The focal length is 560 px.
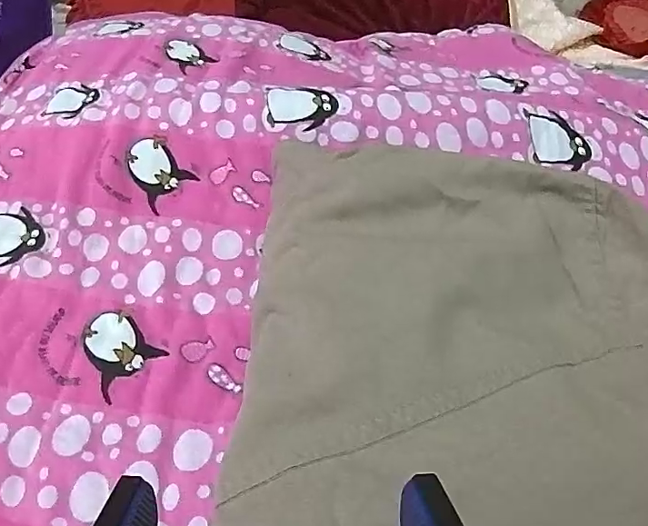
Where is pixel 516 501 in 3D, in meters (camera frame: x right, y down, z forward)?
(0.061, 0.072, 0.155)

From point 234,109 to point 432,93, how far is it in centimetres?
14.2

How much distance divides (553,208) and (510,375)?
0.10 metres

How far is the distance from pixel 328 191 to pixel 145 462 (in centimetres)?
15.3

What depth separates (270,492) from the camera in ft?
0.57

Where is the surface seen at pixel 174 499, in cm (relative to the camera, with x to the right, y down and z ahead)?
(-6.3, 10.0, 21.7)

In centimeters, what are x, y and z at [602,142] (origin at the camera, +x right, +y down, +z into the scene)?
(21.0, -9.7, 38.1)

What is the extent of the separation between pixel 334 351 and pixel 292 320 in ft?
0.09

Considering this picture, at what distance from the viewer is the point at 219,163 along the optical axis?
370mm

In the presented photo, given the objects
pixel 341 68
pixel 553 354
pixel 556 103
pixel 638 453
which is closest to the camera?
pixel 638 453

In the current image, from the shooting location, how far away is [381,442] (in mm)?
179

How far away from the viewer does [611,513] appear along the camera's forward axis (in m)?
0.15

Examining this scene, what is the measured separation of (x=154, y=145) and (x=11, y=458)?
228 mm

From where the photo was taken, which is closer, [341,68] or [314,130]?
[314,130]

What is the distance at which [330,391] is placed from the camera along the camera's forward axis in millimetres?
195

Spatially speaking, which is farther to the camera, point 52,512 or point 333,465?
point 52,512

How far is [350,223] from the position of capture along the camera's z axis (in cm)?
25.3

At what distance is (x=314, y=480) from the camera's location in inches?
6.82

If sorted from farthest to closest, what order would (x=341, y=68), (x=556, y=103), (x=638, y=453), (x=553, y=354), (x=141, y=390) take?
(x=341, y=68) > (x=556, y=103) > (x=141, y=390) > (x=553, y=354) > (x=638, y=453)

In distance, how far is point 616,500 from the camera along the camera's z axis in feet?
0.50

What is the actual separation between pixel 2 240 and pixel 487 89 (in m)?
0.41

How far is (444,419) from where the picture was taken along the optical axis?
0.18m

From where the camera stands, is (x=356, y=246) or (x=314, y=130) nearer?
(x=356, y=246)
